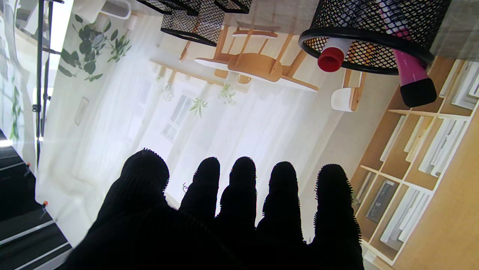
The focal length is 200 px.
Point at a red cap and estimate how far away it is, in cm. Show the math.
Location: (331, 57)
Edge pixels: (320, 54), (341, 64)
Size in the image = sqrt((341 - 320)^2 + (64 - 54)^2) = 23 px
Actual size: about 1.4 cm
Distance from the camera = focal length * actual size / size in the image = 200 * 1.4 / 23 = 12.2 cm
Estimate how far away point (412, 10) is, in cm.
12.3
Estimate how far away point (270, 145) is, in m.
0.47
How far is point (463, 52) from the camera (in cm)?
30.0
